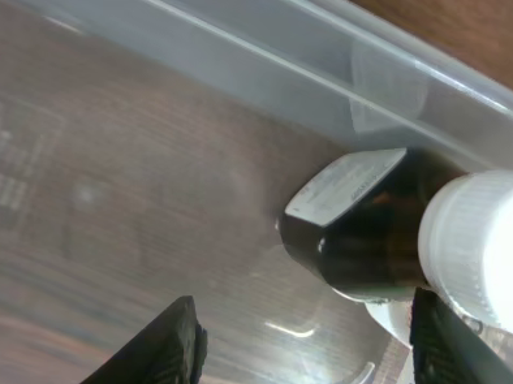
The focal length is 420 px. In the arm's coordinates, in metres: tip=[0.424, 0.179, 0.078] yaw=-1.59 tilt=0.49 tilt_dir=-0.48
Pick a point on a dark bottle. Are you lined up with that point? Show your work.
Dark bottle: pixel (349, 224)
Going straight down, the gripper lands at: (239, 249)
Gap right in the picture ≈ 0.023 m
Gap up in the picture ≈ 0.018 m
Picture right, in the arm's axes = (cos(yaw), sin(yaw)) = (cos(-1.59), sin(-1.59)) = (-0.019, -1.000)
Picture up, in the arm's axes = (-sin(yaw), cos(yaw)) = (1.000, -0.019)
Move = gap right × picture right + gap up × picture up = 0.023 × (-0.019, -1.000) + 0.018 × (1.000, -0.019) = (0.018, -0.023) m
Goal = tip + move = (0.424, 0.179) + (0.018, -0.023) = (0.442, 0.156) m
Distance to move = √(0.018² + (-0.023)²) = 0.029 m
Lined up (within 0.02 m)? 0.029 ≥ 0.02, so no
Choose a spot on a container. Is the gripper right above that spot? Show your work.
Container: pixel (155, 21)
Going straight down, the gripper lands at: (239, 249)
Gap right in the picture ≈ -0.035 m
Gap up in the picture ≈ 0.093 m
Picture right, in the arm's axes = (cos(yaw), sin(yaw)) = (cos(-1.59), sin(-1.59)) = (-0.019, -1.000)
Picture up, in the arm's axes = (-sin(yaw), cos(yaw)) = (1.000, -0.019)
Move = gap right × picture right + gap up × picture up = -0.035 × (-0.019, -1.000) + 0.093 × (1.000, -0.019) = (0.094, 0.033) m
Goal = tip + move = (0.424, 0.179) + (0.094, 0.033) = (0.518, 0.212) m
Distance to move = √(0.094² + 0.033²) = 0.100 m
Lined up (within 0.02 m)? 0.100 ≥ 0.02, so no
